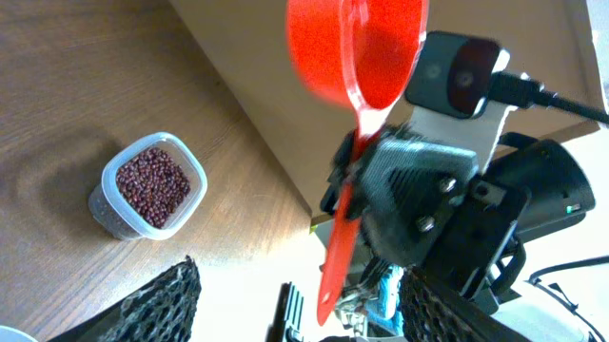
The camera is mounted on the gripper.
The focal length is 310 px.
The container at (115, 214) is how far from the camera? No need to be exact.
36 cm

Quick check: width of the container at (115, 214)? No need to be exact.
16 cm

